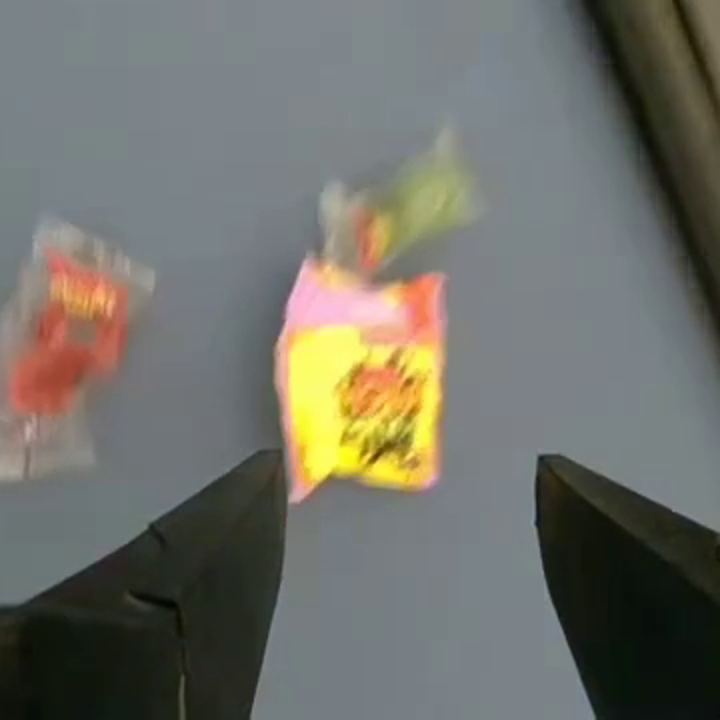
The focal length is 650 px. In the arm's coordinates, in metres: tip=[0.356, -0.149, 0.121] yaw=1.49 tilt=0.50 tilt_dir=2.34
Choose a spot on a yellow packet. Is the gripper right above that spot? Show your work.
Yellow packet: pixel (361, 391)
Going straight down, the gripper lands at: (265, 419)
Offset right in the image ≈ 0.028 m
Offset up in the image ≈ 0.010 m
Image right, in the arm's axes = (cos(yaw), sin(yaw)) = (cos(1.49), sin(1.49)) = (0.081, 0.997)
Image up, in the arm's axes = (-sin(yaw), cos(yaw)) = (-0.997, 0.081)
Move = offset right × image right + offset up × image up = 0.028 × (0.081, 0.997) + 0.010 × (-0.997, 0.081) = (-0.008, 0.029) m
New position = tip + move = (0.356, -0.149) + (-0.008, 0.029) = (0.348, -0.120) m
Length of the move = √((-0.008)² + 0.029²) = 0.030 m
Lined up (within 0.02 m)? 0.030 ≥ 0.02, so no
